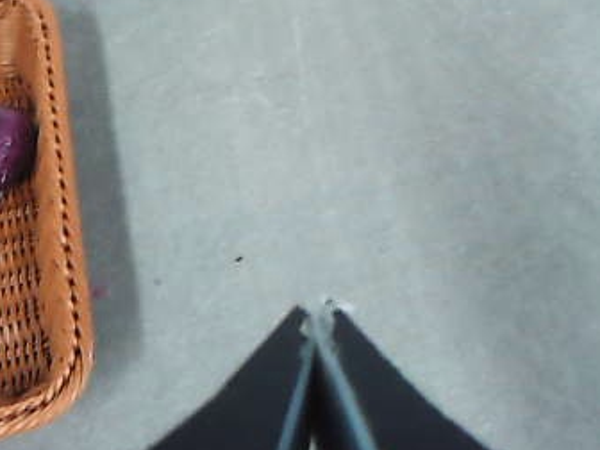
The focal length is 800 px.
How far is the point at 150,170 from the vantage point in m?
0.534

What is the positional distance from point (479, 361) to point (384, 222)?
4.11 inches

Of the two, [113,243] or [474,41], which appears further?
[474,41]

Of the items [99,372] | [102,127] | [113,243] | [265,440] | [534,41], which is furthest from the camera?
[534,41]

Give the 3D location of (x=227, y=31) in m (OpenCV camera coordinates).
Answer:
(-0.053, -0.142, 0.584)

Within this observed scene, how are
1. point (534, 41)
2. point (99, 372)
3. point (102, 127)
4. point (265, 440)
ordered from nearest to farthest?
1. point (265, 440)
2. point (99, 372)
3. point (102, 127)
4. point (534, 41)

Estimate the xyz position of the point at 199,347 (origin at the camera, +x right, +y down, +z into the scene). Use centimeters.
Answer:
(-5.9, 7.2, 48.4)

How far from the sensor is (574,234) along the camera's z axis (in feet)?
1.692

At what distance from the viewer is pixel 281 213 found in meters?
0.521

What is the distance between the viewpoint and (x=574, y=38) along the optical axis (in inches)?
22.95

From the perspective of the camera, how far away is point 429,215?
521 mm

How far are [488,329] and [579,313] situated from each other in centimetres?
5.8

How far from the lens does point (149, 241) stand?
0.511m

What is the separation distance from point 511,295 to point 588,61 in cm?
19.6

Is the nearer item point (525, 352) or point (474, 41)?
point (525, 352)

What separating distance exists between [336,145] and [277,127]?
1.67 inches

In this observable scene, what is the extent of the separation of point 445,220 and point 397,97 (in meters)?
0.099

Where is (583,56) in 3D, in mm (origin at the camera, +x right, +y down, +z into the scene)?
(207, -123, 576)

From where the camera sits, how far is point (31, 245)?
1.656 feet

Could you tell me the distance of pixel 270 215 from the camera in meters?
0.520

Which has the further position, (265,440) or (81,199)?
(81,199)

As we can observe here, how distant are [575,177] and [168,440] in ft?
1.607

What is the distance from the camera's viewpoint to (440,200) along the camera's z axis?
0.525 m
